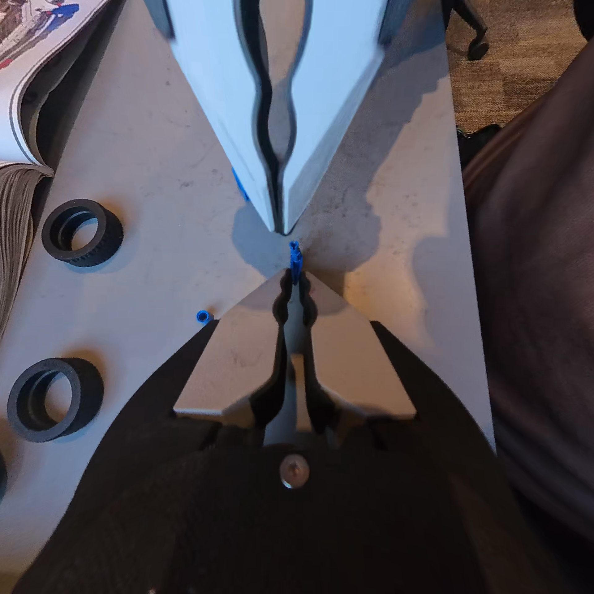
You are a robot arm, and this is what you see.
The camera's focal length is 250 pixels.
Please identify which of the small blue pin located at (x=295, y=257) and the spot at pixel (x=32, y=45) is nearest the camera.
Answer:
the small blue pin located at (x=295, y=257)
From where this photo was taken, how far away is the tabletop located at (x=144, y=225)?
Answer:
around 16.9 centimetres
From the viewpoint of this shot, is the spot at pixel (x=463, y=301) under 8 centimetres away? True or false?
Answer:
false
Estimate the true distance between the tabletop located at (x=144, y=225) and the small blue pin located at (x=295, y=257).
Answer:
around 11.0 centimetres
Does the spot at pixel (x=165, y=495) or the spot at pixel (x=536, y=415) sit farther from the camera?
Answer:
the spot at pixel (x=536, y=415)
Work out whether the spot at pixel (x=487, y=232) or the spot at pixel (x=115, y=579) is the more distant one.
Answer:
the spot at pixel (x=487, y=232)
Estimate, in the real 3D scene, the distance from the spot at pixel (x=165, y=495) to the spot at pixel (x=463, y=301).
Answer:
around 16.1 centimetres
